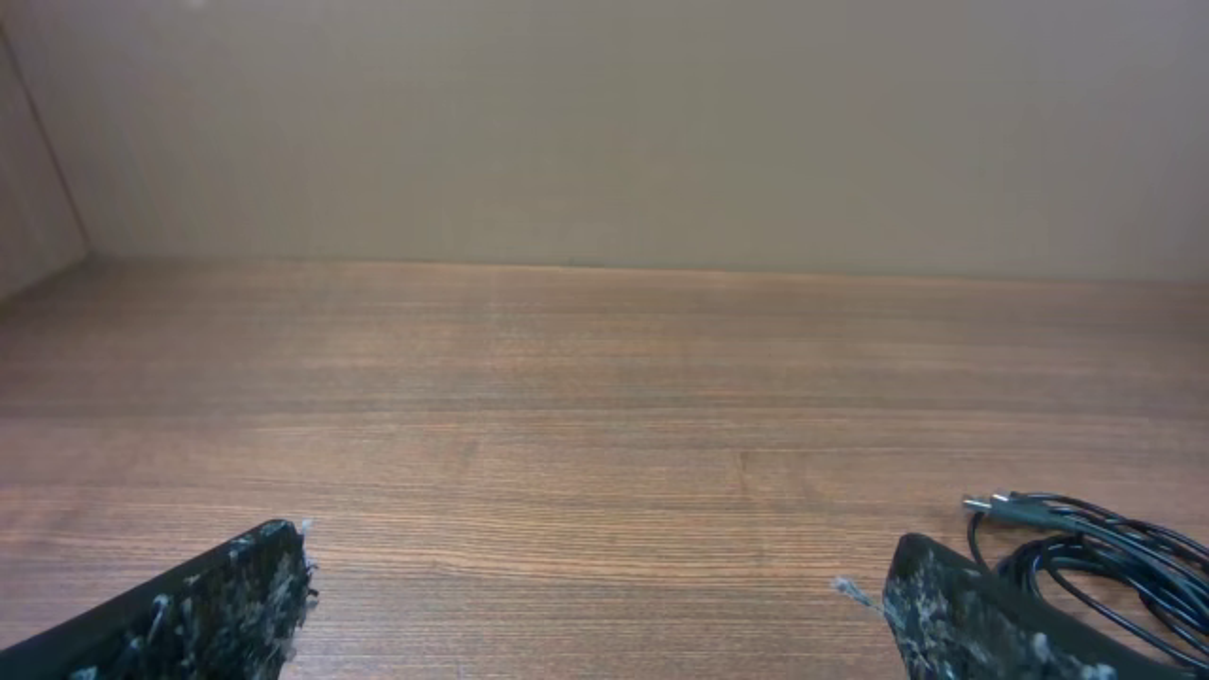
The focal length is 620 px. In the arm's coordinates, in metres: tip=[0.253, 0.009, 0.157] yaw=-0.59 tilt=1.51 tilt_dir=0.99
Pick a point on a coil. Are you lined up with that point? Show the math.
Coil: pixel (1094, 556)
Spot straight below the gripper: below the image
Gap right in the image ~ 0.244 m
Gap up in the image ~ 0.145 m
Image right, in the arm's axes = (cos(yaw), sin(yaw)) = (cos(-0.59), sin(-0.59)) = (0.831, -0.556)
Image up, in the arm's axes = (-sin(yaw), cos(yaw)) = (0.556, 0.831)
Move = gap right * image right + gap up * image up = 0.244 * (0.831, -0.556) + 0.145 * (0.556, 0.831) = (0.283, -0.015) m
Goal = tip + move = (0.253, 0.009) + (0.283, -0.015) = (0.536, -0.006) m
Distance to move = sqrt(0.283**2 + (-0.015)**2) = 0.283 m
Lined up (within 0.02 m)? 0.283 >= 0.02, so no
